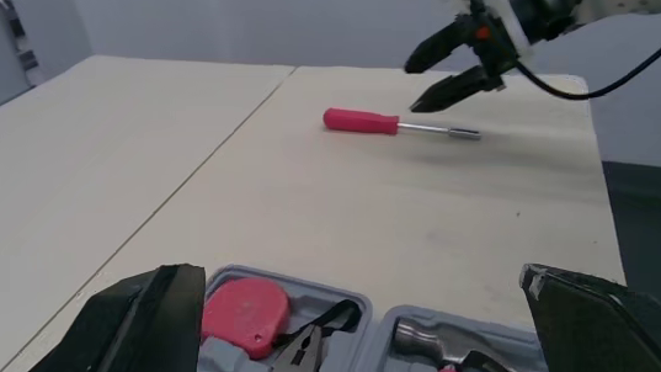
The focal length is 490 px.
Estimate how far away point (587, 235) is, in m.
0.376
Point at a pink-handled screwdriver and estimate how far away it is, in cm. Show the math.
Position in the image: (350, 121)
Opposite edges: (323, 117), (480, 135)
Size in pixels = √((480 − 323)² + (135 − 117)²) = 158 px
True size ≈ 16.8 cm
Depth = focal length × true size / size in pixels = 490 × 16.8 / 158 = 52.1 cm
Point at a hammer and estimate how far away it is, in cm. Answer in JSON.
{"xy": [453, 349], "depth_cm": 28.3}
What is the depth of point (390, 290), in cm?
34.6
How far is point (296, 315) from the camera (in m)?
0.326
